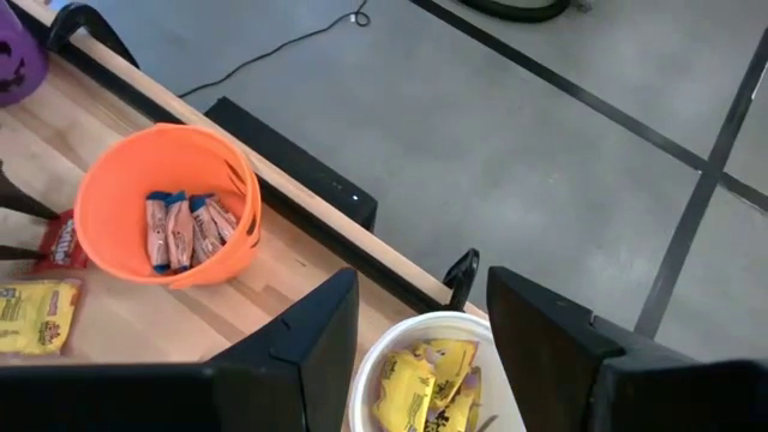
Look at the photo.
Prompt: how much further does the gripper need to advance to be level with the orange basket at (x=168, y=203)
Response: approx. 28.8 centimeters

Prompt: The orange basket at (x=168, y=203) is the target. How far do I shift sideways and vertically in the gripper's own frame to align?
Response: 24.5 centimeters to the left and 7.4 centimeters down

